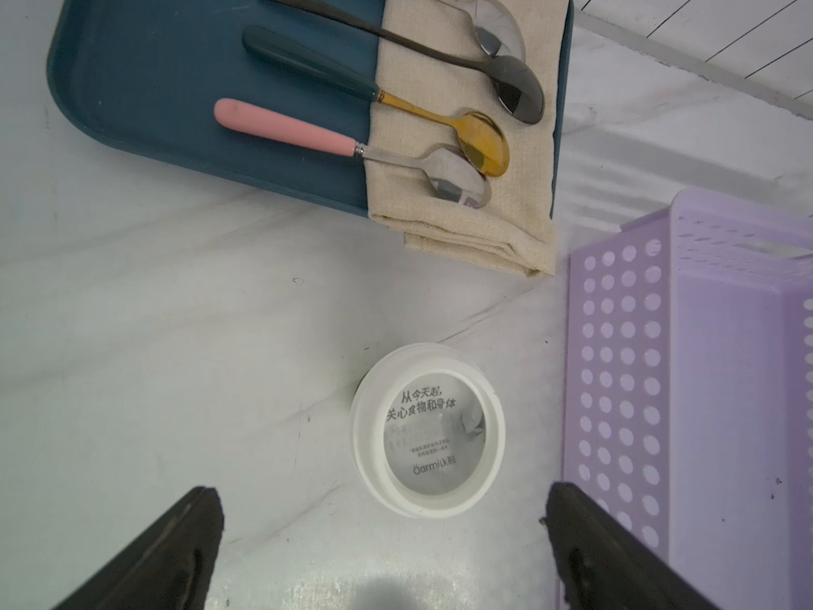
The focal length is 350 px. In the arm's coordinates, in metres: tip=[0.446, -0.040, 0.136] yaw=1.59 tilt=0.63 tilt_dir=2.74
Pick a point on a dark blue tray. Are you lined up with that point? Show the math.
Dark blue tray: at (147, 54)
Where the gripper would land if lowered vertically: (314, 409)
Offset right in the image ~ -0.097 m
Offset up in the image ~ 0.191 m
Image right, in the arm's axes = (cos(yaw), sin(yaw)) = (cos(1.59), sin(1.59)) = (-0.019, 1.000)
Image up, in the arm's axes = (-sin(yaw), cos(yaw)) = (-1.000, -0.019)
Move = offset right * image right + offset up * image up = -0.097 * (-0.019, 1.000) + 0.191 * (-1.000, -0.019) = (-0.189, -0.101) m
Target = tip + move = (0.446, -0.040) + (-0.189, -0.101) = (0.257, -0.141) m
Distance to move = sqrt((-0.189)**2 + (-0.101)**2) = 0.214 m
Lined up (within 0.02 m)? 0.214 >= 0.02, so no
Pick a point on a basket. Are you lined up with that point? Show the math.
Basket: at (710, 412)
Where the gripper would land if lowered vertically: (314, 409)
Offset right in the image ~ 0.329 m
Offset up in the image ~ -0.020 m
Image right, in the arm's axes = (cos(yaw), sin(yaw)) = (cos(1.59), sin(1.59)) = (-0.019, 1.000)
Image up, in the arm's axes = (-sin(yaw), cos(yaw)) = (-1.000, -0.019)
Move = offset right * image right + offset up * image up = 0.329 * (-0.019, 1.000) + (-0.020) * (-1.000, -0.019) = (0.014, 0.329) m
Target = tip + move = (0.446, -0.040) + (0.014, 0.329) = (0.460, 0.289) m
Distance to move = sqrt(0.014**2 + 0.329**2) = 0.329 m
Lined up (within 0.02 m)? 0.329 >= 0.02, so no
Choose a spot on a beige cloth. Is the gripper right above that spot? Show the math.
Beige cloth: at (503, 235)
Where the gripper would land if lowered vertically: (314, 409)
Offset right in the image ~ 0.106 m
Offset up in the image ~ 0.097 m
Image right, in the arm's axes = (cos(yaw), sin(yaw)) = (cos(1.59), sin(1.59)) = (-0.019, 1.000)
Image up, in the arm's axes = (-sin(yaw), cos(yaw)) = (-1.000, -0.019)
Move = offset right * image right + offset up * image up = 0.106 * (-0.019, 1.000) + 0.097 * (-1.000, -0.019) = (-0.099, 0.104) m
Target = tip + move = (0.446, -0.040) + (-0.099, 0.104) = (0.347, 0.064) m
Distance to move = sqrt((-0.099)**2 + 0.104**2) = 0.144 m
Lined up (within 0.02 m)? 0.144 >= 0.02, so no
